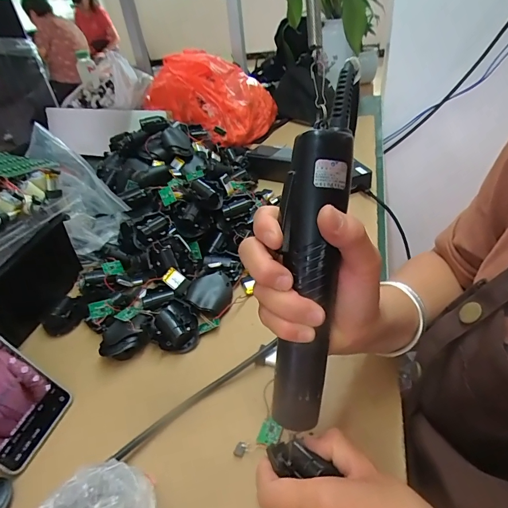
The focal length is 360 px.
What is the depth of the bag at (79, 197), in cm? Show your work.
Edges: (29, 146), (116, 241)
Actual size ~ 19.2 cm
Size in the image = sqrt((116 - 29)**2 + (241 - 146)**2) = 129 px
Distance from the camera = focal length * actual size / size in the image = 360 * 19.2 / 129 = 53.6 cm
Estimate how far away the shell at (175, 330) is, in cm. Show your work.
Edges: (176, 300), (176, 353)
Actual size ~ 6.0 cm
Size in the image = 353 - 300 = 53 px
Distance from the camera = focal length * actual size / size in the image = 360 * 6.0 / 53 = 40.8 cm
